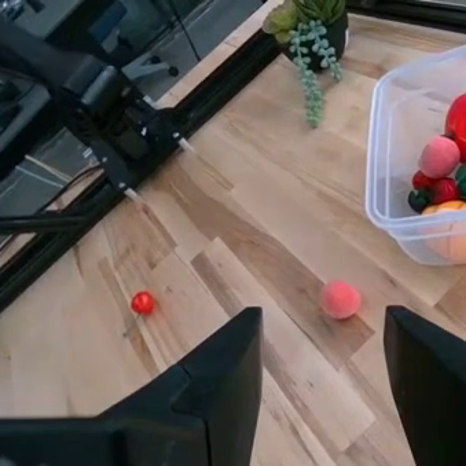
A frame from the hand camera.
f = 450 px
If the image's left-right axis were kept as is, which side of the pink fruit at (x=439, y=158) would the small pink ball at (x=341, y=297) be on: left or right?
Left
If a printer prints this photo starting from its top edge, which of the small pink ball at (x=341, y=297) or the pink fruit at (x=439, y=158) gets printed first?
The pink fruit
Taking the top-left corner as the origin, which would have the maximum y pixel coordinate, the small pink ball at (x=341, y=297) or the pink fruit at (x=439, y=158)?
The small pink ball
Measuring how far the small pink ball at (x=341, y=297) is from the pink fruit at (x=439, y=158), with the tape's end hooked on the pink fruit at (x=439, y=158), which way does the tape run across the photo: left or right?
Left
